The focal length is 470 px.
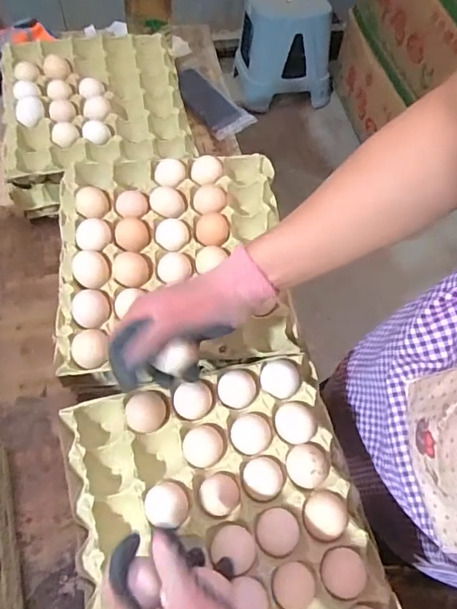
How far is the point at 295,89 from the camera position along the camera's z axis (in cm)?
188.6

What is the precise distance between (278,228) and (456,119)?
14.9 centimetres

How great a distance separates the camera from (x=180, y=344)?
0.402 metres

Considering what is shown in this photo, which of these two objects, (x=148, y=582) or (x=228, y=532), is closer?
(x=148, y=582)

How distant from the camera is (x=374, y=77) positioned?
1.741 m

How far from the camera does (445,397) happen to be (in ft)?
1.240

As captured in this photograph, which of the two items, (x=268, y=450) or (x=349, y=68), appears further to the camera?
(x=349, y=68)

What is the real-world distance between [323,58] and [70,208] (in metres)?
1.624

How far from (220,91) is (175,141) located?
30.4 cm

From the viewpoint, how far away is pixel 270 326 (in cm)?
58.0

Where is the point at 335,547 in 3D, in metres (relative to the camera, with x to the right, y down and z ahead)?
(0.104, 0.236, 0.461)

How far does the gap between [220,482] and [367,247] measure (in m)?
0.275

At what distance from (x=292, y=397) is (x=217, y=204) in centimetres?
26.9

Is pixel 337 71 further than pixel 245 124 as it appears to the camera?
Yes

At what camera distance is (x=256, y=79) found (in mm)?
1814

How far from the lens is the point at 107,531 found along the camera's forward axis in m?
0.457

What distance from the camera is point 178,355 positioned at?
0.407 metres

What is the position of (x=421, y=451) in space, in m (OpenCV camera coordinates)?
(0.161, 0.123, 0.395)

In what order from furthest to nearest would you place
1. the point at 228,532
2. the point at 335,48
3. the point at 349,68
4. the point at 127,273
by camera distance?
the point at 335,48, the point at 349,68, the point at 127,273, the point at 228,532

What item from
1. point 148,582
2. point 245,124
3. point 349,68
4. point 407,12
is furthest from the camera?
point 349,68

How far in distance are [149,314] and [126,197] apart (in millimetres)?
263

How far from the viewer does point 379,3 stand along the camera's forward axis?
147.6cm

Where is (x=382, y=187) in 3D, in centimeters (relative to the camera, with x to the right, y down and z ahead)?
(11.9, -9.0, 36.5)
